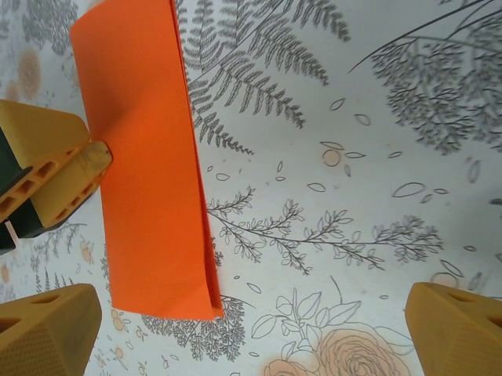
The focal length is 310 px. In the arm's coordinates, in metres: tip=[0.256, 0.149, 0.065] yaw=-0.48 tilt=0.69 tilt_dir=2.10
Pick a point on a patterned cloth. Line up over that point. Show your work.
Patterned cloth: pixel (340, 207)
Going straight down, the gripper lands at: (321, 253)
Error right in the image ≈ 0.009 m
Error up in the image ≈ 0.022 m
Image right, in the arm's axes = (cos(yaw), sin(yaw)) = (cos(-0.48), sin(-0.48)) = (0.887, -0.462)
Image up, in the arm's axes = (-sin(yaw), cos(yaw)) = (0.462, 0.887)
Move = error right · image right + error up · image up = 0.009 · (0.887, -0.462) + 0.022 · (0.462, 0.887) = (0.018, 0.015) m
Goal = tip + move = (0.256, 0.149) + (0.018, 0.015) = (0.274, 0.164) m
Distance to move = √(0.018² + 0.015²) = 0.023 m
Lined up already (within 0.02 m)? 0.023 ≥ 0.02, so no
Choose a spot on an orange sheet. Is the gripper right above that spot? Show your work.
Orange sheet: pixel (126, 42)
Going straight down, the gripper lands at: (321, 253)
Error right in the image ≈ -0.124 m
Error up in the image ≈ 0.112 m
Image right, in the arm's axes = (cos(yaw), sin(yaw)) = (cos(-0.48), sin(-0.48)) = (0.887, -0.462)
Image up, in the arm's axes = (-sin(yaw), cos(yaw)) = (0.462, 0.887)
Move = error right · image right + error up · image up = -0.124 · (0.887, -0.462) + 0.112 · (0.462, 0.887) = (-0.058, 0.157) m
Goal = tip + move = (0.256, 0.149) + (-0.058, 0.157) = (0.198, 0.306) m
Distance to move = √((-0.058)² + 0.157²) = 0.167 m
Lined up (within 0.02 m)? 0.167 ≥ 0.02, so no
